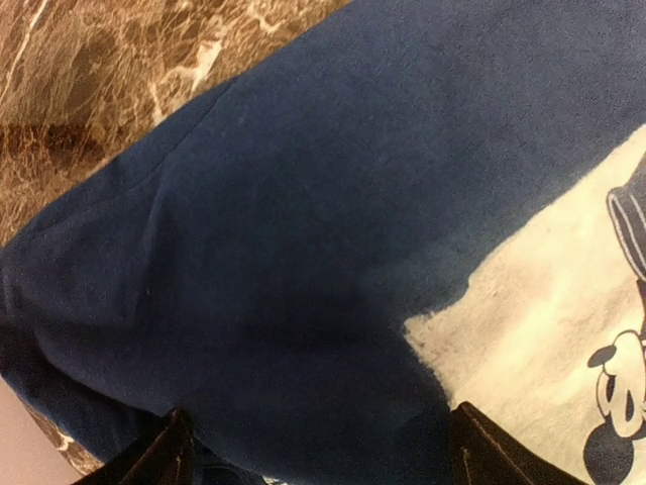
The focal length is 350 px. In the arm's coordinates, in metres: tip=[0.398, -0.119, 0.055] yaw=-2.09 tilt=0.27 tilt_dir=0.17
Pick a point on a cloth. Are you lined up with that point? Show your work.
Cloth: at (234, 275)
Going straight down, the gripper lands at: (322, 426)
Gap right in the image ≈ -0.027 m
Gap up in the image ≈ 0.043 m
Image right, in the arm's axes = (cos(yaw), sin(yaw)) = (cos(-2.09), sin(-2.09)) = (-0.496, -0.868)
Image up, in the arm's axes = (-sin(yaw), cos(yaw)) = (0.868, -0.496)
Move = gap right * image right + gap up * image up = -0.027 * (-0.496, -0.868) + 0.043 * (0.868, -0.496) = (0.051, 0.002) m
Target = tip + move = (0.398, -0.119) + (0.051, 0.002) = (0.449, -0.117) m
Length of the move = sqrt(0.051^2 + 0.002^2) = 0.051 m
Lined up (within 0.02 m)? 0.051 >= 0.02, so no
